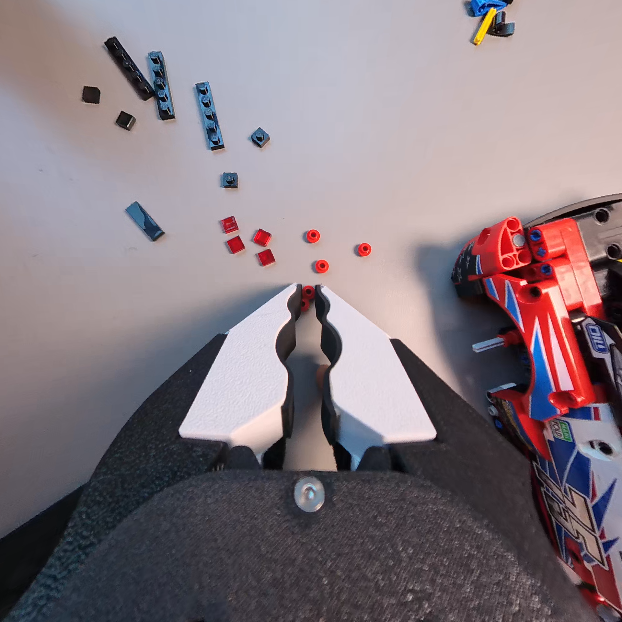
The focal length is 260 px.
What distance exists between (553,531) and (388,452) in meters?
0.165

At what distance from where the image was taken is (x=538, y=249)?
0.117m

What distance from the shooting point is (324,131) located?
6.34 inches

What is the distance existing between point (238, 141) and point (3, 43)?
0.149 meters

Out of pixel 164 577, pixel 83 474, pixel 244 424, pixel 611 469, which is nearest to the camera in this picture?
pixel 164 577

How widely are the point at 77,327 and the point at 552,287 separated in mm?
240

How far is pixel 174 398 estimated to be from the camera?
7.2 cm

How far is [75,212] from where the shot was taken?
15.2 cm

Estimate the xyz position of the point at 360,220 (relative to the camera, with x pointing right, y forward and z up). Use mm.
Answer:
(30, 159, 55)

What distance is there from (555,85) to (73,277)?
1.053 feet

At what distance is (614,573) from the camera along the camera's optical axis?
0.380 ft

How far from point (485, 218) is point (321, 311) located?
0.124 meters

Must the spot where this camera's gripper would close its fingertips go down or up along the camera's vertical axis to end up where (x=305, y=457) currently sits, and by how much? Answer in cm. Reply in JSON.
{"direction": "down", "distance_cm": 9.9}

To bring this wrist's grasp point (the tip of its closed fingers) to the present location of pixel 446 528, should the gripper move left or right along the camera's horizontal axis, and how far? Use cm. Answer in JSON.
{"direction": "right", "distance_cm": 2.3}

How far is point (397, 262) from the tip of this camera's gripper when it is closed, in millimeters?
55

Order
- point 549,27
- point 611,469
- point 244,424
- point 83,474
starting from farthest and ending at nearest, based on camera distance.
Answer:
1. point 549,27
2. point 83,474
3. point 611,469
4. point 244,424

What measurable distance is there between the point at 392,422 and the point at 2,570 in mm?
200

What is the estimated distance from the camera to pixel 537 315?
114mm

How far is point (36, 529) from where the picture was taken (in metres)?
0.129

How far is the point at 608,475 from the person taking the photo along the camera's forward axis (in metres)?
0.111

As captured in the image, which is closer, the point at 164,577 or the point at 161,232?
the point at 164,577

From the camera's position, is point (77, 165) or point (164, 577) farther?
point (77, 165)

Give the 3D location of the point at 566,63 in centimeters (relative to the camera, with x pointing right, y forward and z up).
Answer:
(16.6, 16.9, 16.1)

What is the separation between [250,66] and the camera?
0.161 m

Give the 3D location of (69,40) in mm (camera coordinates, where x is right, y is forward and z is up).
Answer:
(-145, 157, 162)

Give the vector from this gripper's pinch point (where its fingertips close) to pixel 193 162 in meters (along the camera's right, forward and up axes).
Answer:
(-0.071, 0.004, 0.075)

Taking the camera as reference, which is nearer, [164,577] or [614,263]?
[164,577]
